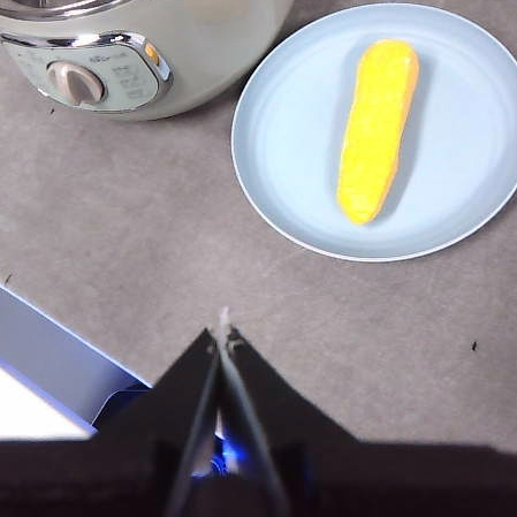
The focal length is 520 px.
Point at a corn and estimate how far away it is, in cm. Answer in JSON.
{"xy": [377, 128], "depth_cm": 34.3}
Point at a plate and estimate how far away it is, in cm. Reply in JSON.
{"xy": [478, 126], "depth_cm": 35.9}
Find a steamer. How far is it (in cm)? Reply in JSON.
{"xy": [132, 32], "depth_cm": 32.8}
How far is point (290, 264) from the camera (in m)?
0.367
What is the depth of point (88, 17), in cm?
31.7
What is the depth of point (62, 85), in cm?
36.3
